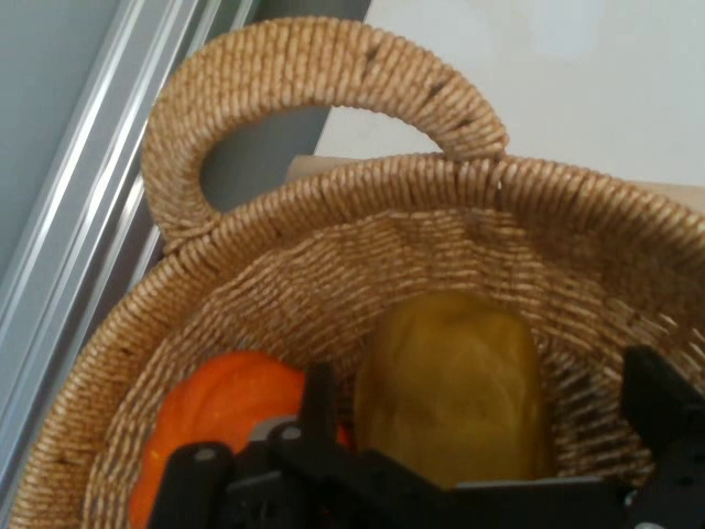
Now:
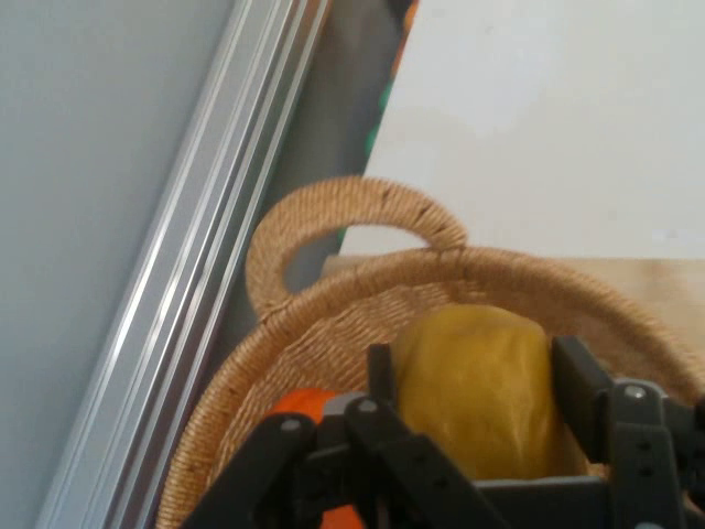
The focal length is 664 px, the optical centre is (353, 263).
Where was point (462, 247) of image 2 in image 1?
[497, 156]
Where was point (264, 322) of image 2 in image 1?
[176, 252]
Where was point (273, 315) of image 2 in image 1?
[190, 244]
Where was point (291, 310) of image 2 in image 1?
[217, 237]
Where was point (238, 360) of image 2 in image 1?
[133, 308]
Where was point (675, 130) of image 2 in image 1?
out of view
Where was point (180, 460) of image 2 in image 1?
[41, 448]
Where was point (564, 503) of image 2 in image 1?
on the gripper
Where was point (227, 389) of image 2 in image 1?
[117, 349]
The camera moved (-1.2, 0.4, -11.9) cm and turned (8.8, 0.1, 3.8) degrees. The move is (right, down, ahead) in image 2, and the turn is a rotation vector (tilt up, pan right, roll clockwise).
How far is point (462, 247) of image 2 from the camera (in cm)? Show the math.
Same point in image 1: (497, 156)
Lens distortion: small
Corrected for the turn = (497, 156) rotated by (-8.8, -0.1, -3.8) degrees = (490, 250)
Disparity in x = 490 − 462 = 28 px
Pixels from centre = 490 − 353 = 137 px
Depth = (focal length × move right − pixels from centre × move ahead) / disparity = (664 × (-1.2) − 137 × (-11.9)) / 28 = (-796.8 − (-1630.3)) / 28 = 833.5 / 28 = 29.8 cm
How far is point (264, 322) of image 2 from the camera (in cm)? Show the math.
Same point in image 1: (176, 252)
Lens distortion: small
Corrected for the turn = (176, 252) rotated by (-8.8, -0.1, -3.8) degrees = (176, 367)
Disparity in x = 176 − 264 = -88 px
Pixels from centre = 176 − 353 = -177 px
Depth = (focal length × move right − pixels from centre × move ahead) / disparity = (664 × (-1.2) − (-177) × (-11.9)) / (-88) = (-796.8 − 2106.3) / (-88) = -2903.1 / (-88) = 33.0 cm
